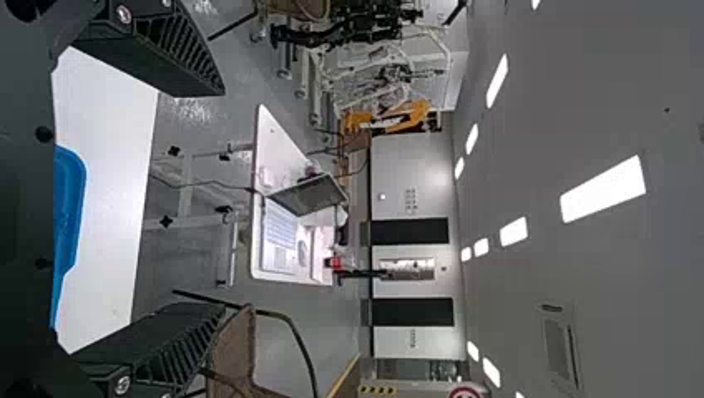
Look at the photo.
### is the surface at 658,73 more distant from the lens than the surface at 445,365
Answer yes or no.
No.

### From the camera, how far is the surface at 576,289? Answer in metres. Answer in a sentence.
The camera sees the surface at 576,289 at a depth of 3.32 metres.

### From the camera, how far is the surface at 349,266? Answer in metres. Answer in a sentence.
The picture puts the surface at 349,266 at a depth of 2.11 metres.

